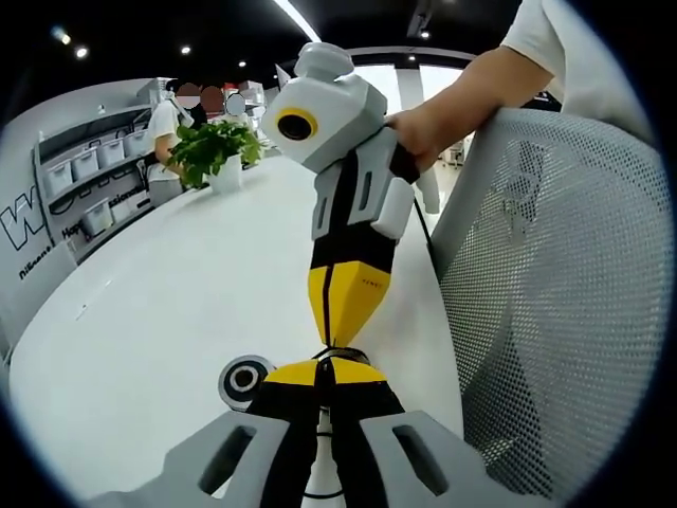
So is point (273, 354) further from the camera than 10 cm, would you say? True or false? True
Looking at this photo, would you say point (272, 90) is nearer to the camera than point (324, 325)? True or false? False
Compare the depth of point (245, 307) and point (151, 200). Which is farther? Farther: point (151, 200)
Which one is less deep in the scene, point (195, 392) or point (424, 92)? That would be point (195, 392).
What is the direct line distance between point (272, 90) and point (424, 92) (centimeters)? Roughly 366.4 cm.
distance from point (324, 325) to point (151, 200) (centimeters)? I get 152.5 cm.
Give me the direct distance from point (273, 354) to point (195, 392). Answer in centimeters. It's about 7.4 cm.
